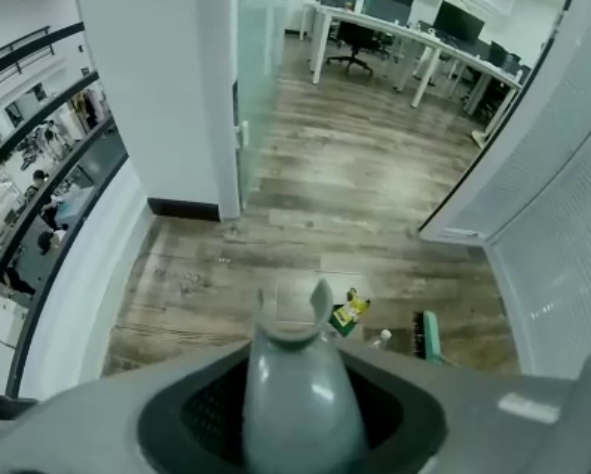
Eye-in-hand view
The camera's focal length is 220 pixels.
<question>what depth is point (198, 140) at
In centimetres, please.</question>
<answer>64.4 cm</answer>
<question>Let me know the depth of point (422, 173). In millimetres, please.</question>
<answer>1470 mm</answer>
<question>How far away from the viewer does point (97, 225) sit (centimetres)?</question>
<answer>74.2 cm</answer>
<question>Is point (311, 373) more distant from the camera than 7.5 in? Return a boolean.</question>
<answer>false</answer>
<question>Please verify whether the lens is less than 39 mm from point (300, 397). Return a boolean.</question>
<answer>false</answer>
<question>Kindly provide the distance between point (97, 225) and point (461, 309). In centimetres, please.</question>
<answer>165.6 cm</answer>
